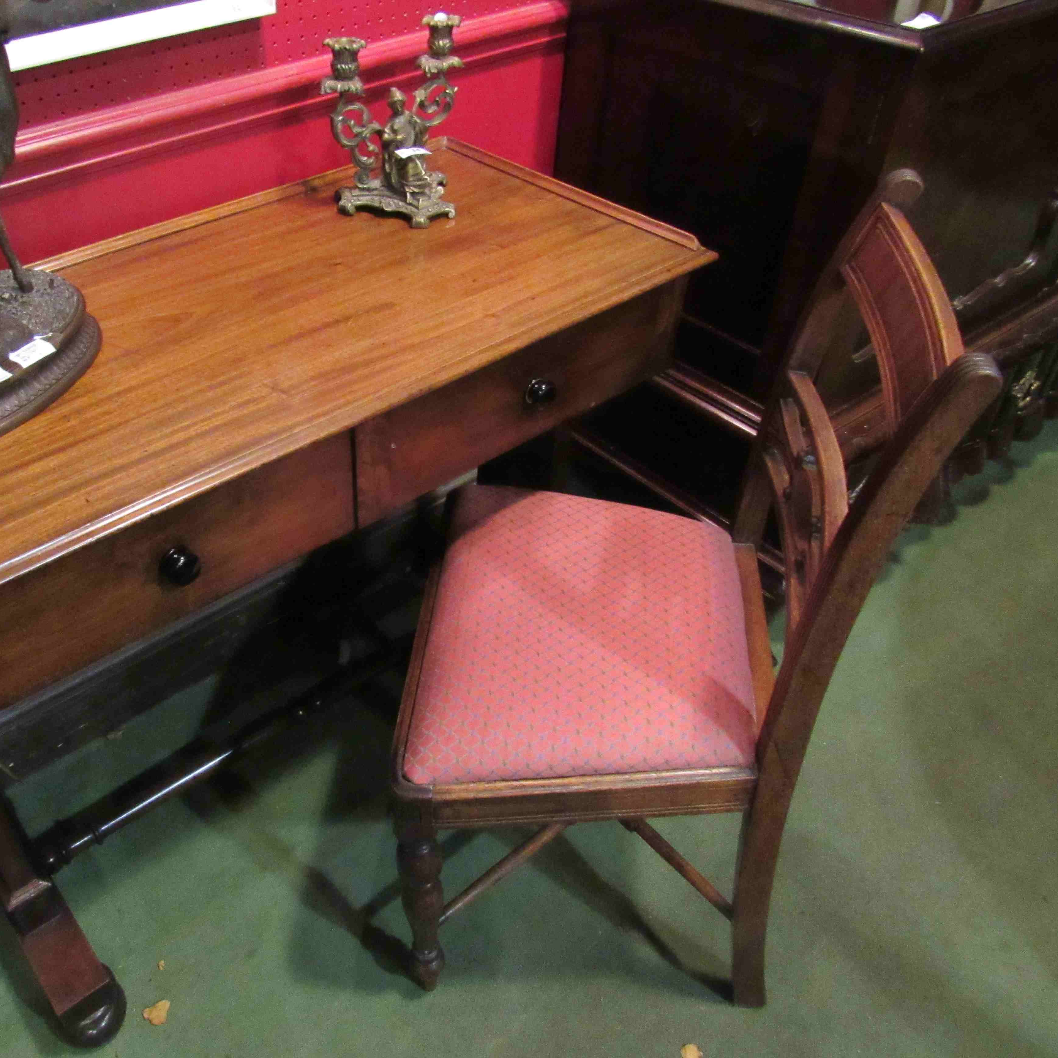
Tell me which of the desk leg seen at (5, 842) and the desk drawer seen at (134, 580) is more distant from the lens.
Probably the desk leg.
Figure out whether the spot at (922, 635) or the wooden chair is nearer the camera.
The wooden chair, I think.
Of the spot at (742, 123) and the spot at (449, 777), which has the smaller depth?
The spot at (449, 777) is closer to the camera.
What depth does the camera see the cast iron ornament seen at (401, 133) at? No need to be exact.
Close to 5 feet.
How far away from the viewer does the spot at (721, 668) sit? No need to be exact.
Looks like 4 feet.
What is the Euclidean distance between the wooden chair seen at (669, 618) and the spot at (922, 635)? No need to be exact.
3 feet
